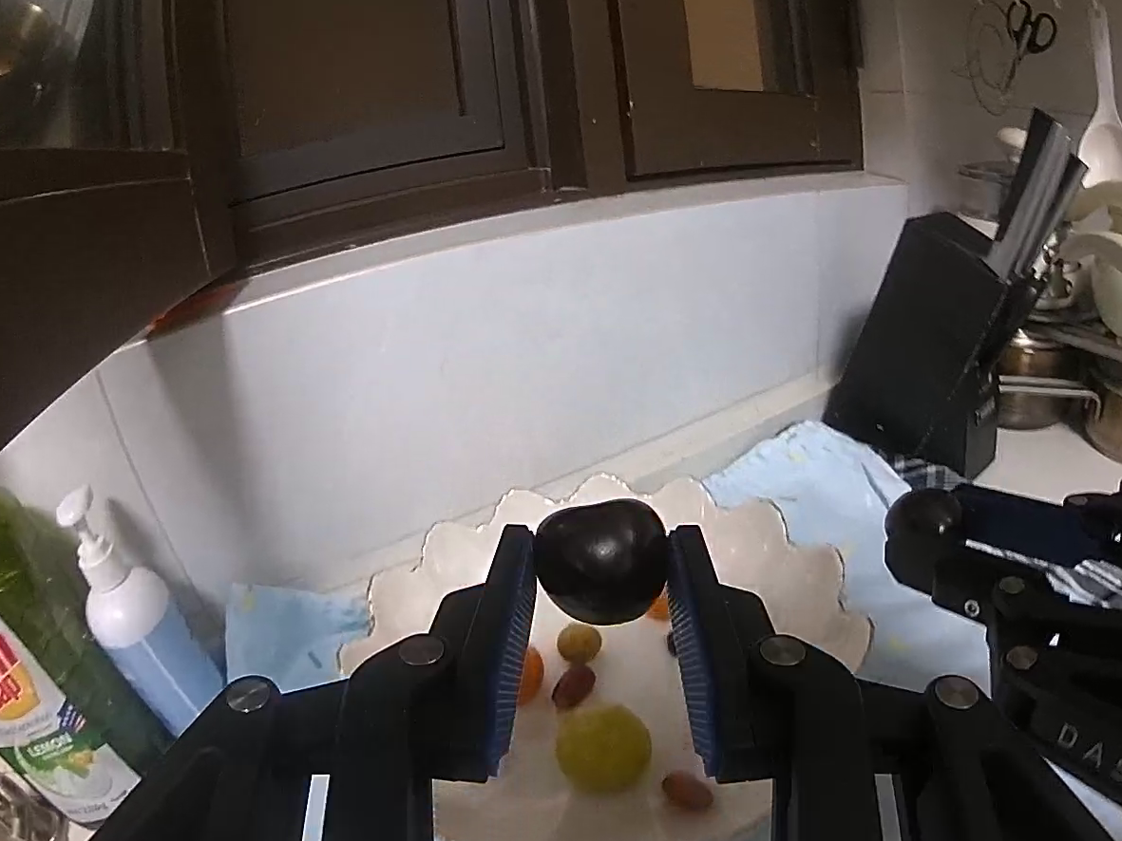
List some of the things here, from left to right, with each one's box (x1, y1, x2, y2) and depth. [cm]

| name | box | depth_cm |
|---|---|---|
| white pump bottle | [57, 485, 224, 736] | 22.6 |
| yellow fruit | [555, 704, 652, 794] | 24.0 |
| yellow fruit | [557, 623, 602, 664] | 33.1 |
| black knife block | [824, 213, 1040, 478] | 45.8 |

